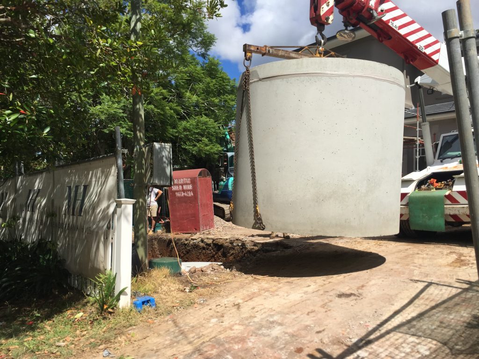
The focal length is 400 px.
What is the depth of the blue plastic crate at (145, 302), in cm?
485.9
